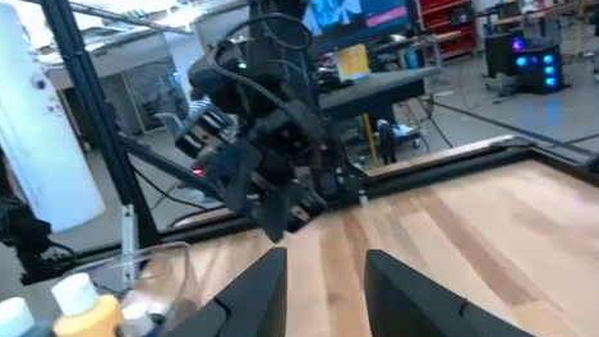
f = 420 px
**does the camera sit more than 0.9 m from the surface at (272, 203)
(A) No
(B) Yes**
(A)

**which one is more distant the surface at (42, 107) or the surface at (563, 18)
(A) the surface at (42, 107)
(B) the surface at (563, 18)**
(B)

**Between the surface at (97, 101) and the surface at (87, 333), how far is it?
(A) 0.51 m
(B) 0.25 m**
(A)

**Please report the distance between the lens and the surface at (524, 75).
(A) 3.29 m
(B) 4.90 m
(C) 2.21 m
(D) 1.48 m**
(B)

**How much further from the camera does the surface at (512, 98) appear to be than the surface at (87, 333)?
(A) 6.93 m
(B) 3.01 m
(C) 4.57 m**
(C)

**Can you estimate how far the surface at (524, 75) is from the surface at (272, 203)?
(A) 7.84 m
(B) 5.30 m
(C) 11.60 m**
(B)

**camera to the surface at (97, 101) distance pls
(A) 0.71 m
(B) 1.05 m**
(A)

